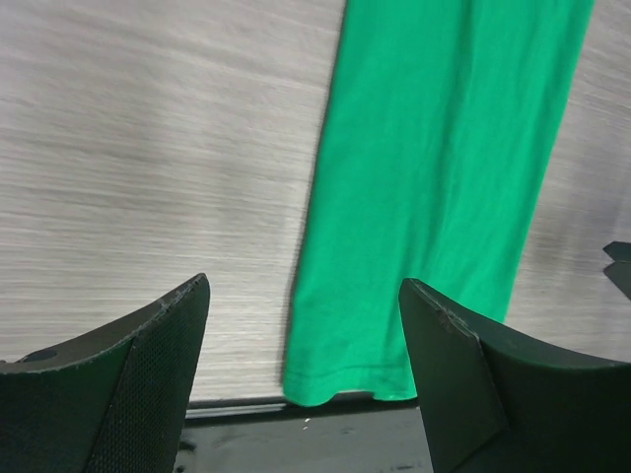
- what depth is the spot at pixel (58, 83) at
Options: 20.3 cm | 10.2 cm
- 20.3 cm
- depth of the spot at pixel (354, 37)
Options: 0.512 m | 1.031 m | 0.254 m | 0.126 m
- 0.254 m
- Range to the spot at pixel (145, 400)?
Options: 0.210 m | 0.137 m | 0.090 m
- 0.090 m
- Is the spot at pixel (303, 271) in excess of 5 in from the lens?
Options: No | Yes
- Yes
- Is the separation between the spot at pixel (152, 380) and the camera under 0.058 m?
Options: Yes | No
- No
